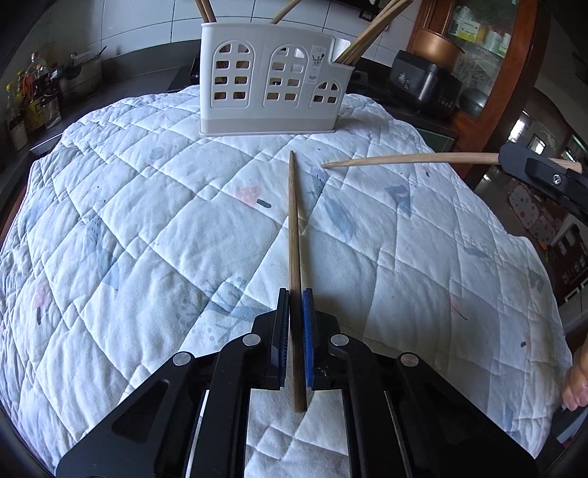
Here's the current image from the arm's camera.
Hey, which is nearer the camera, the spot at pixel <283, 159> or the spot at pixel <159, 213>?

The spot at pixel <159, 213> is closer to the camera.

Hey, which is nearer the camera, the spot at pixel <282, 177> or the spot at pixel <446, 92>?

The spot at pixel <282, 177> sits closer.

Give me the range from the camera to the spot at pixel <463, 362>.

Approximately 123 mm.

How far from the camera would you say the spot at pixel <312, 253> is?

Its depth is about 163 mm.

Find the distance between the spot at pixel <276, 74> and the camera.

Depth: 206 mm.

